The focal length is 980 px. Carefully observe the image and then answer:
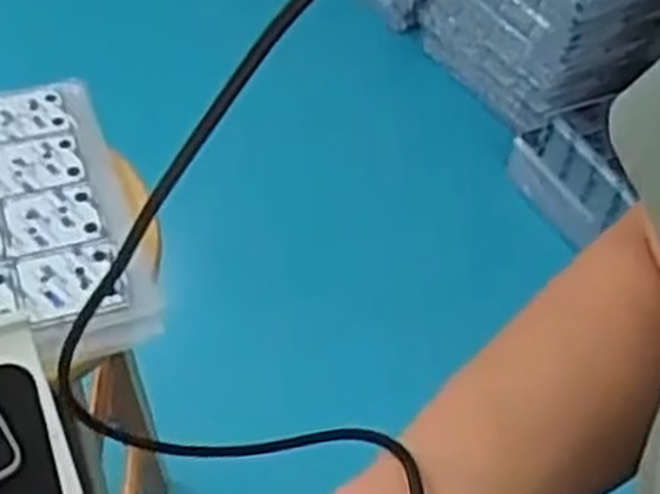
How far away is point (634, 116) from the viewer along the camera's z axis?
1.456ft

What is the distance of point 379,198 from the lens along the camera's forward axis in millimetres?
1905

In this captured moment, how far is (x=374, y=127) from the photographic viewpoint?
1874mm

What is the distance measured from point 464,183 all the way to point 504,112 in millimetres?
198

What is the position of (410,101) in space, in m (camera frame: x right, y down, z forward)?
(0.155, -0.281, 1.887)

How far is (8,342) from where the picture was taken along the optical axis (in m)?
0.57

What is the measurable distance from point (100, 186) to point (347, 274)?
3.839 ft

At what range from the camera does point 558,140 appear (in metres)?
1.59

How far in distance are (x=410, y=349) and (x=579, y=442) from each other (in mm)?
1499

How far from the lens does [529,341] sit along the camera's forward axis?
46.5 centimetres

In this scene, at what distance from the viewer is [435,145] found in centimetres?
191.6

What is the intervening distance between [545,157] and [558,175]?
0.04 metres

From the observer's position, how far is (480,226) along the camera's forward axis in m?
1.99

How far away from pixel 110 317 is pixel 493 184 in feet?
4.56

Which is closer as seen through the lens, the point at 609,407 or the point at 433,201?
the point at 609,407

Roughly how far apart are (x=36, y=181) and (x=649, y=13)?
117.4 centimetres

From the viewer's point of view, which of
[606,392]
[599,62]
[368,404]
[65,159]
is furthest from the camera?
[368,404]

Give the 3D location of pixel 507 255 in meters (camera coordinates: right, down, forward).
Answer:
(0.355, 0.014, 2.003)

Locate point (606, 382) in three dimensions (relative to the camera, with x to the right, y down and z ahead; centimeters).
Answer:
(12.2, 5.9, 44.7)

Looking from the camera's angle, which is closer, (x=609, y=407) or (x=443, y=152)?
(x=609, y=407)

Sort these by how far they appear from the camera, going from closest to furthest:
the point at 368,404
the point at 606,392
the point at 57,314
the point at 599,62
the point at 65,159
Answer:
the point at 606,392, the point at 57,314, the point at 65,159, the point at 599,62, the point at 368,404

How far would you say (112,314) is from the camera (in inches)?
26.59

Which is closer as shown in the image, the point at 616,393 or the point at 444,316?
the point at 616,393
